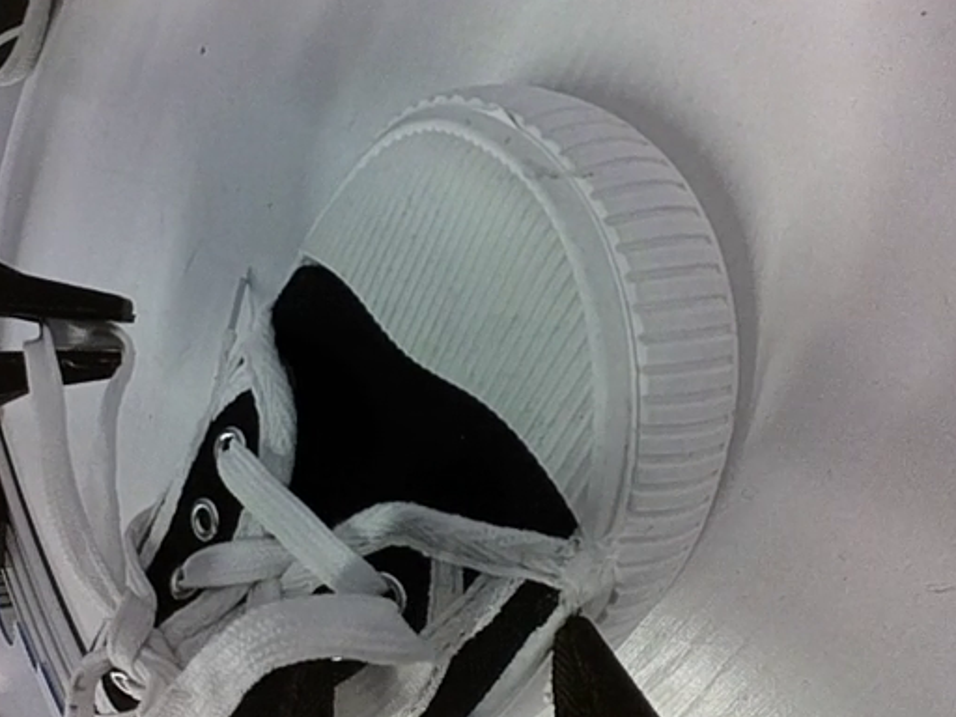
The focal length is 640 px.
What's the fingertip-to-target distance if the target is the shoe @ (450, 469)?
around 1.1 in
